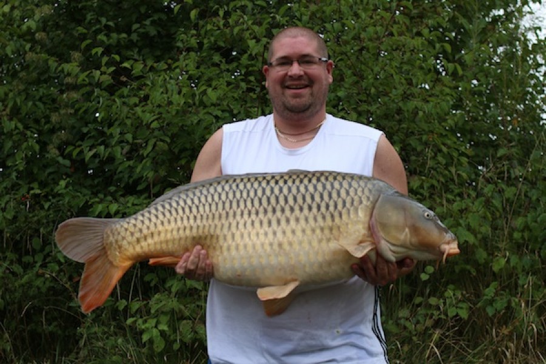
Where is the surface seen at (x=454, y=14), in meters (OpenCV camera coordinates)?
(0.97, -0.89, 4.13)

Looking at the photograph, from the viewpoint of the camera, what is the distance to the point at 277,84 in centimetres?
205

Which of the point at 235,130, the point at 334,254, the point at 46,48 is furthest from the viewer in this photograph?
the point at 46,48

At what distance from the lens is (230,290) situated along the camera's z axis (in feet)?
6.42

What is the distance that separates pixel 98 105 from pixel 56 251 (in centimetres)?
75

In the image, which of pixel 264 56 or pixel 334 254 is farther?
pixel 264 56

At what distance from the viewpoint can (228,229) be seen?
1802mm

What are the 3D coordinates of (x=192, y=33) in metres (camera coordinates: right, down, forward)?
(-0.39, -0.73, 3.79)

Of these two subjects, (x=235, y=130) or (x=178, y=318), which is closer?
(x=235, y=130)

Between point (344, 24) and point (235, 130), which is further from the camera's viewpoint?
point (344, 24)

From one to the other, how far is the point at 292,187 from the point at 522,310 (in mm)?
1867

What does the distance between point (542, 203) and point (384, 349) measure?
73.9 inches

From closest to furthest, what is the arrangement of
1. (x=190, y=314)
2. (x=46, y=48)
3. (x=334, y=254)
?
(x=334, y=254) → (x=190, y=314) → (x=46, y=48)

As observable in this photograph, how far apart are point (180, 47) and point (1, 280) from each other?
1.46 metres

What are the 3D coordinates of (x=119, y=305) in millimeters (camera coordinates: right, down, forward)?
(-681, 549, 3430)

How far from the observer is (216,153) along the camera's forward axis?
2.09 meters

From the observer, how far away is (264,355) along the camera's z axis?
188 centimetres

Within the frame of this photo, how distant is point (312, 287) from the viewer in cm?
184

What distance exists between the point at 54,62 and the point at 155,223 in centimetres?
231

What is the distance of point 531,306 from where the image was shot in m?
3.40

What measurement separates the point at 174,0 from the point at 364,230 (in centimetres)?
283

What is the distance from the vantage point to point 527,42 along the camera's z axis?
4.14m

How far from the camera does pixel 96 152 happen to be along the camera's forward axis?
3832mm
